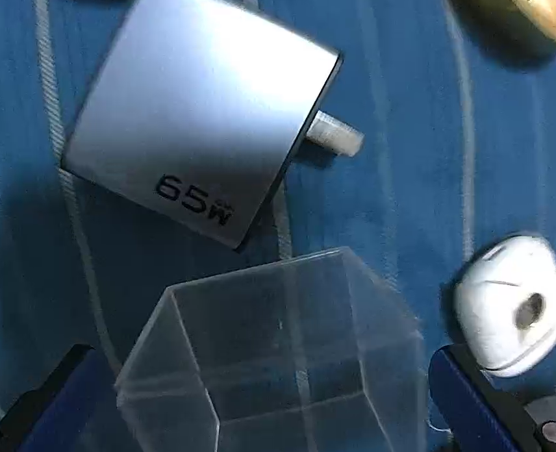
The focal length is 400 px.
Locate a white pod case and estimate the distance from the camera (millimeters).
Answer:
(512, 302), 139 millimeters

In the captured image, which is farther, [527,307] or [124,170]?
[527,307]

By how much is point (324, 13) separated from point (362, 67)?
0.023m

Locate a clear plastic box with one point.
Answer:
(282, 394)

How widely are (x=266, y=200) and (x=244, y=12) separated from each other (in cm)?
5.4

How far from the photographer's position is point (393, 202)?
0.141 m

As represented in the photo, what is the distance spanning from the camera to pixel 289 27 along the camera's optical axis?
0.328 ft

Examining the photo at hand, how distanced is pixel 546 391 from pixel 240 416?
17.3 cm

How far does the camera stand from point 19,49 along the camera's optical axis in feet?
0.373

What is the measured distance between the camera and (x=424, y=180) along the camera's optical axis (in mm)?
140

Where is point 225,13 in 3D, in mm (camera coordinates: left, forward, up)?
(14, 97, 58)

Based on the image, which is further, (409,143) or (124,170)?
(409,143)

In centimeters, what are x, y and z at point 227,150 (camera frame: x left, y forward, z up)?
(1.4, 10.6, 2.0)

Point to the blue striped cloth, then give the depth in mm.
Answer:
(391, 154), 137 mm

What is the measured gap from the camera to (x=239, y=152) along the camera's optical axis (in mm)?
107

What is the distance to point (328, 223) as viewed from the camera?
5.54 inches

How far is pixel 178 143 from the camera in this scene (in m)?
0.104

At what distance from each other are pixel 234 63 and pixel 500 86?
0.106 meters

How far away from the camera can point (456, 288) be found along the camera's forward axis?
0.153 meters
